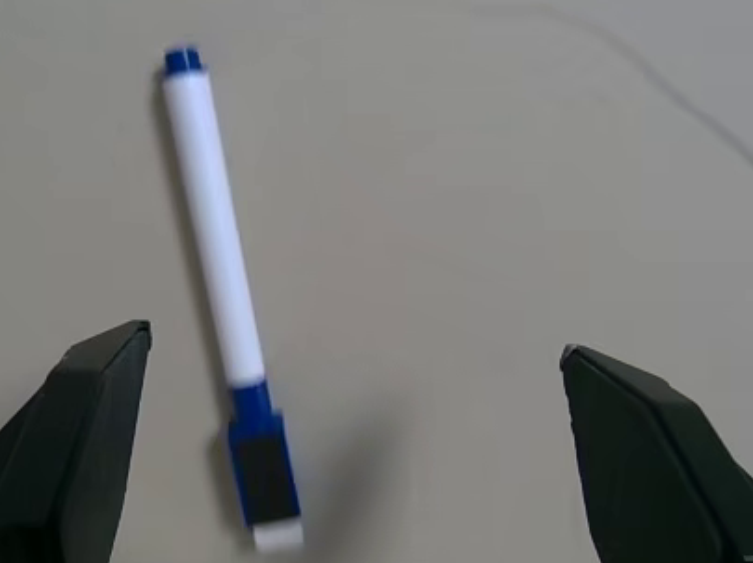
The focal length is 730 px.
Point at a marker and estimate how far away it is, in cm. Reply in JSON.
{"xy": [261, 459], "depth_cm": 16.7}
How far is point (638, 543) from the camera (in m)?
0.09
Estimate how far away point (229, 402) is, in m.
0.17
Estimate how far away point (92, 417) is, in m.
0.10
